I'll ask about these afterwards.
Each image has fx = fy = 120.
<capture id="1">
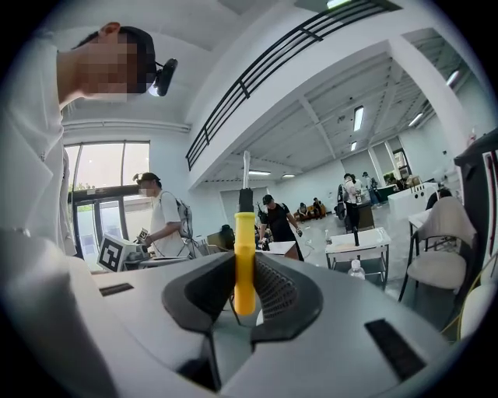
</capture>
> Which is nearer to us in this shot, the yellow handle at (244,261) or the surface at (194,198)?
The yellow handle at (244,261) is the nearer one.
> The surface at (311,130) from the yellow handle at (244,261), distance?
~3.43 metres
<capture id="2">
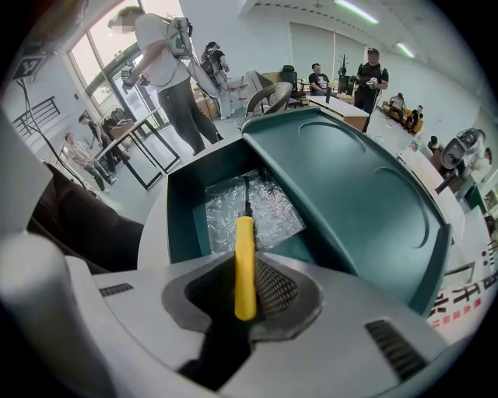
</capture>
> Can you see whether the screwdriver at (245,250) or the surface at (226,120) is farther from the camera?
It would be the surface at (226,120).
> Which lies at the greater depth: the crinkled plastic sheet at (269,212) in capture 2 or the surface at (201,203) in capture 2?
I'd go with the surface at (201,203) in capture 2.
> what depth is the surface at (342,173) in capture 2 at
Close to 0.09 metres.
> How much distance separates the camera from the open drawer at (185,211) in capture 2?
About 0.15 metres.
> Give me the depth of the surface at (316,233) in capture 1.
Its depth is about 3.87 metres.
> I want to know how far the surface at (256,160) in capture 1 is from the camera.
Looks like 3.51 metres.
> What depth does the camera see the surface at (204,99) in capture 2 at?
About 2.17 metres.
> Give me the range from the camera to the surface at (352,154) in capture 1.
The camera is 3.80 metres from the surface at (352,154) in capture 1.
